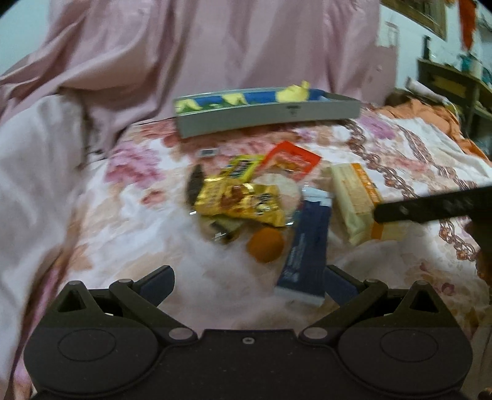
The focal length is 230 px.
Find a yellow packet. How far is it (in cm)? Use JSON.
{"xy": [226, 196], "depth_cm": 26.7}
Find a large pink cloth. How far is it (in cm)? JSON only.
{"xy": [132, 56], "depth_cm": 33.6}
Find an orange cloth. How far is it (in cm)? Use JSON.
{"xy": [410, 110], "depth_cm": 64.0}
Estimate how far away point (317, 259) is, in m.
0.215
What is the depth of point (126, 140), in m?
0.356
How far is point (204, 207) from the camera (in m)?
0.258
